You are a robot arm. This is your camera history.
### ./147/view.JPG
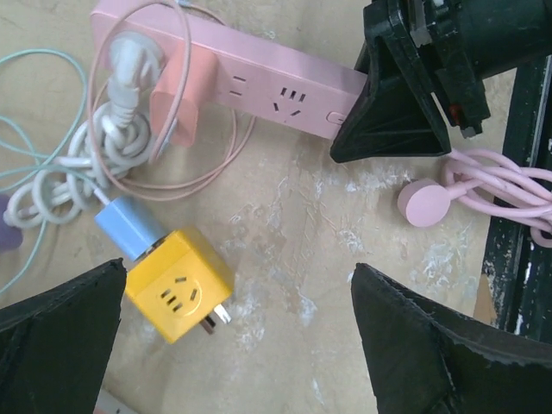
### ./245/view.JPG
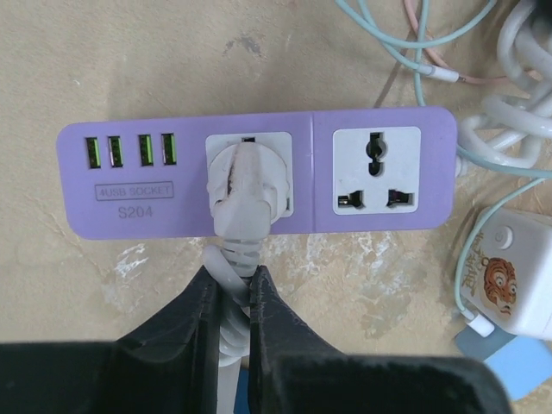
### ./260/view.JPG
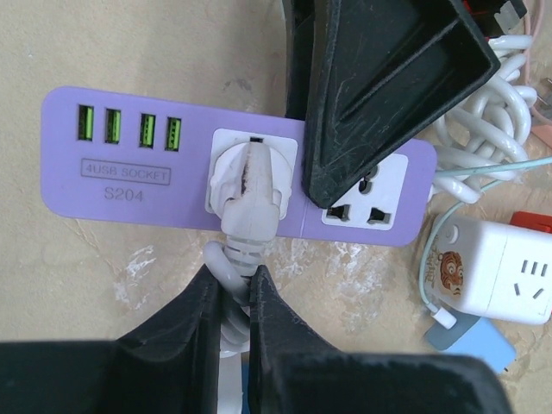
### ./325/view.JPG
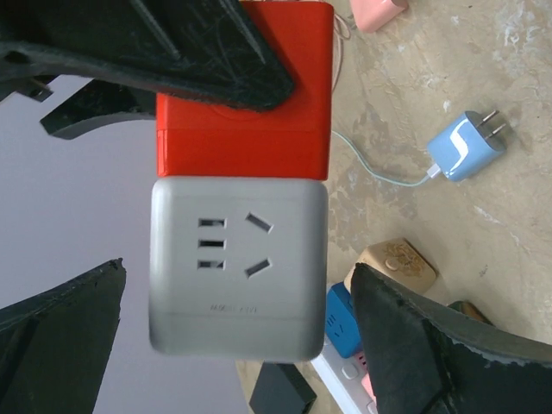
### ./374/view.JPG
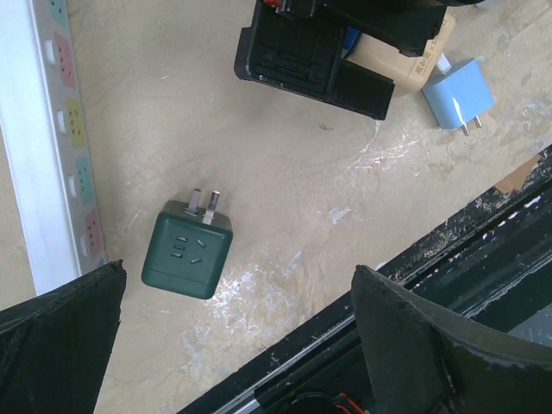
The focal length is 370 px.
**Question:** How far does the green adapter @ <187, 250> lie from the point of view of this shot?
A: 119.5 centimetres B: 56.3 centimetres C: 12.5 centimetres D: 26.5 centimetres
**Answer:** D

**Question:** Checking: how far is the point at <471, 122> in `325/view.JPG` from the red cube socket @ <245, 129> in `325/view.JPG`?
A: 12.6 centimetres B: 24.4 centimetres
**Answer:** B

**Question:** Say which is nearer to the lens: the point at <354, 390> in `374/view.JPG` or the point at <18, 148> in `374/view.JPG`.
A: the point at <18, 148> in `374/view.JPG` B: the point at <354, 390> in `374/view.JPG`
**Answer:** A

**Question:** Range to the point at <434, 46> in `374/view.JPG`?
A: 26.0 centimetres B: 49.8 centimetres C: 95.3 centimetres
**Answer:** A

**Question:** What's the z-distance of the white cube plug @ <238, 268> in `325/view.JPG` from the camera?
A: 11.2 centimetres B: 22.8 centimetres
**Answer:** A

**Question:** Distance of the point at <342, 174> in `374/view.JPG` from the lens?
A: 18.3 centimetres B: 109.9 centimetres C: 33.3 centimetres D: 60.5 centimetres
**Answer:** C

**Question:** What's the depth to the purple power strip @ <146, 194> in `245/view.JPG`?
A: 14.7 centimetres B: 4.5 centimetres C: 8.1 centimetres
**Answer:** A

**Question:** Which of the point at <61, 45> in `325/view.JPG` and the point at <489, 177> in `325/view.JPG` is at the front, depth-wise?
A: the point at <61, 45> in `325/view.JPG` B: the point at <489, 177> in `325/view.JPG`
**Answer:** A

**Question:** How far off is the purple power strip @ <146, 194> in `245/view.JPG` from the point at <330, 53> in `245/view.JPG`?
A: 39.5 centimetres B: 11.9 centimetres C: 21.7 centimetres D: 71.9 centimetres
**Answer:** B

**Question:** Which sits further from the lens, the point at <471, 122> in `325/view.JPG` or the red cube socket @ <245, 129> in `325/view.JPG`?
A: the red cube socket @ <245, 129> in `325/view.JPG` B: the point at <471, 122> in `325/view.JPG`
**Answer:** B

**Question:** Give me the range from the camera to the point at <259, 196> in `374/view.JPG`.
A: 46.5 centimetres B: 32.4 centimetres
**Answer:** B

